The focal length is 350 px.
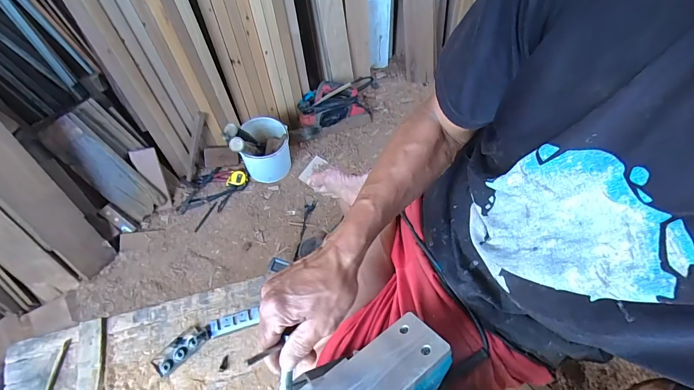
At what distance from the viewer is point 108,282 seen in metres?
1.14

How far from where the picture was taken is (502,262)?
1.185 ft

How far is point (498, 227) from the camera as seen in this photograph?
376mm

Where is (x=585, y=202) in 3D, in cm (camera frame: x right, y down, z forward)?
(18.8, 0.6, 27.0)

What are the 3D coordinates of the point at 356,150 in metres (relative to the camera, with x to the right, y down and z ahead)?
(0.042, -0.181, 1.434)

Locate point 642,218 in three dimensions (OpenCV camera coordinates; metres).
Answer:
(0.205, 0.016, 0.237)

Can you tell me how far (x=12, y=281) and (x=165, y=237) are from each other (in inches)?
16.17

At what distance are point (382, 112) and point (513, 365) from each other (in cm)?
120.9

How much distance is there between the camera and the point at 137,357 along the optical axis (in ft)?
1.89

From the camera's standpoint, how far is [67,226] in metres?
1.06

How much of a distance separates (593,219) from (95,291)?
1.33 m

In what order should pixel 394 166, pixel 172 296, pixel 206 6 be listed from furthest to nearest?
pixel 172 296, pixel 206 6, pixel 394 166

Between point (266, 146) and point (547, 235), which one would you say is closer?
point (547, 235)

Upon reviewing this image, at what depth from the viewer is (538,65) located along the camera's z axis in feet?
0.82

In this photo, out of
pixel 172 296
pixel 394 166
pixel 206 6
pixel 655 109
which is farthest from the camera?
pixel 172 296

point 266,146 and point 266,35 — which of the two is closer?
point 266,35

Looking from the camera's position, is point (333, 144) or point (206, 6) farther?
point (333, 144)

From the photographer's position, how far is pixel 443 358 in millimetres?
365

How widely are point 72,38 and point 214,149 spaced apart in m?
0.53

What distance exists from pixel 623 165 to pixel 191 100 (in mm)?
1234

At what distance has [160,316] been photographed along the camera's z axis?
0.60 metres

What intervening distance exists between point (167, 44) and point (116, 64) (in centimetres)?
15.0

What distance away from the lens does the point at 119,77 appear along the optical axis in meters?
1.06
